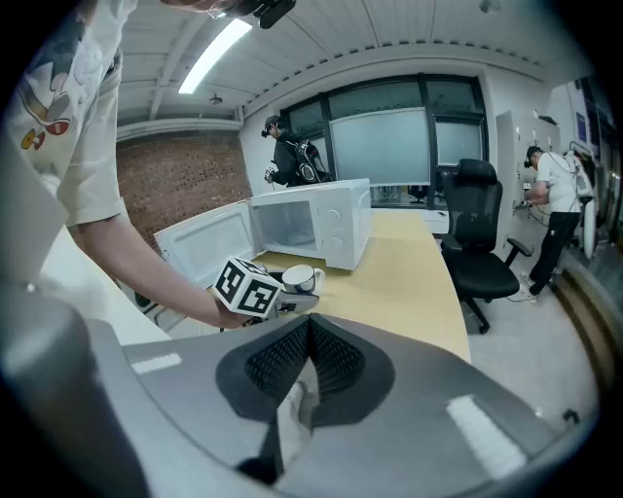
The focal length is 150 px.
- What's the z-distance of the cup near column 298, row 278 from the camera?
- 0.32 m
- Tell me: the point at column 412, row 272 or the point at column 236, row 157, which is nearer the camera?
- the point at column 412, row 272
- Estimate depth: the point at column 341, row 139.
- 2.05 m
